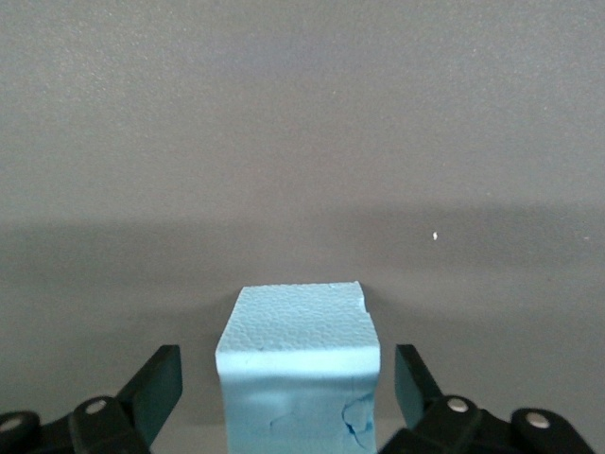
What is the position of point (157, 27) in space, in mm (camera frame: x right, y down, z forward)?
(-63, -86, 155)

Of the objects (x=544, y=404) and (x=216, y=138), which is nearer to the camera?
(x=216, y=138)

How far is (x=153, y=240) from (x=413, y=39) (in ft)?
0.493

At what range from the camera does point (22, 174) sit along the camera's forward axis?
168 mm

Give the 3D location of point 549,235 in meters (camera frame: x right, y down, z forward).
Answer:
(0.121, 0.003, 0.179)

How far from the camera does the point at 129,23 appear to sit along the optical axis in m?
0.154

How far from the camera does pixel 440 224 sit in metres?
0.177

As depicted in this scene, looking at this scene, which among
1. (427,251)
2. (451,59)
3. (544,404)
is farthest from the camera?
(544,404)

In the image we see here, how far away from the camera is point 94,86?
0.524 ft

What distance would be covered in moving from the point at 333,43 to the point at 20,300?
0.196m

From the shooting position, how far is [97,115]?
16.3 cm

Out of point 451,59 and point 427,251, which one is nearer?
point 451,59

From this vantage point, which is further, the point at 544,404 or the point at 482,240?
the point at 544,404

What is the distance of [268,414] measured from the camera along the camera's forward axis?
0.410 feet

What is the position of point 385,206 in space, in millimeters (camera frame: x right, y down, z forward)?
(38, -10, 174)

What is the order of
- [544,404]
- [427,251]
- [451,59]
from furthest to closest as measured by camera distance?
[544,404] → [427,251] → [451,59]

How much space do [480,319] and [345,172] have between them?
104 millimetres

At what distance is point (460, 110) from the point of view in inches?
6.49

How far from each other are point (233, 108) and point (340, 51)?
53 millimetres

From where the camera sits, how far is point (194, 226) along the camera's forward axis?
17.5 cm

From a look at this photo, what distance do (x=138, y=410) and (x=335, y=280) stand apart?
101 millimetres

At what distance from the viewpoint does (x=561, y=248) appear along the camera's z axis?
181 mm

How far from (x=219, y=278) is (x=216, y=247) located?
16 millimetres
